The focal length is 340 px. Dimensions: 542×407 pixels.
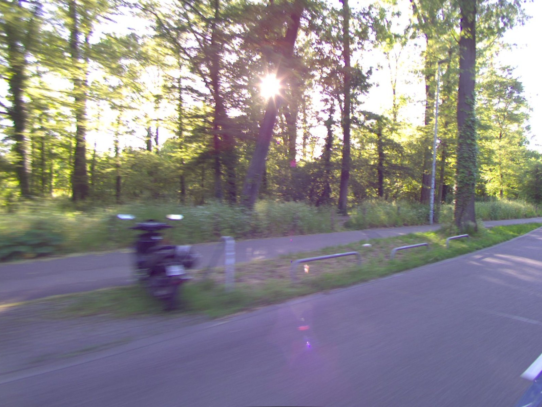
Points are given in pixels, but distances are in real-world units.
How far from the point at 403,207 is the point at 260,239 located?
373 inches

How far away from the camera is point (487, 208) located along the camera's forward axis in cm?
2349

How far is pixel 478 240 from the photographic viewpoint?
452 inches

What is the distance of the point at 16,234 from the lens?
7.43 m

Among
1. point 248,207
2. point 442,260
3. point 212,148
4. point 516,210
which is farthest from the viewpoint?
point 516,210

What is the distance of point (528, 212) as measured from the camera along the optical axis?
29848 mm

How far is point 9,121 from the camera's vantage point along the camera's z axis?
13.4 meters

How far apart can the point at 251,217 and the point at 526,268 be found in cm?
765

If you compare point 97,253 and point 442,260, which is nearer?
point 97,253

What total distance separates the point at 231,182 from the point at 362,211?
9.03 metres

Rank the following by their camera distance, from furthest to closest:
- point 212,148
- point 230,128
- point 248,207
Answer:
point 212,148 > point 230,128 > point 248,207

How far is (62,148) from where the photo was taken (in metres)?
22.4

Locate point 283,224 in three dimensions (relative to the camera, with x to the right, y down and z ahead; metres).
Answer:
(0.47, 0.69, 11.86)

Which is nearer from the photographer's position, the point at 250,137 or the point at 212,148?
the point at 250,137

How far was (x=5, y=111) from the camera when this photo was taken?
45.2 ft

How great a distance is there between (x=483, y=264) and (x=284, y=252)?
4.86 metres

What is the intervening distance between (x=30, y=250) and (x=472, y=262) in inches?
403

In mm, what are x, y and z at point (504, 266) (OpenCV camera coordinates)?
(5504, 1416, 7727)

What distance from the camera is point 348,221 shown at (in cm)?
1511

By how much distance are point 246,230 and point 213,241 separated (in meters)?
1.49

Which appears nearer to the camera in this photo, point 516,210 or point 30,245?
point 30,245

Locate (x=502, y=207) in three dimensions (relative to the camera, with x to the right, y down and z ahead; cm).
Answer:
(1748, 28, 2471)

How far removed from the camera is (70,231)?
28.2 ft
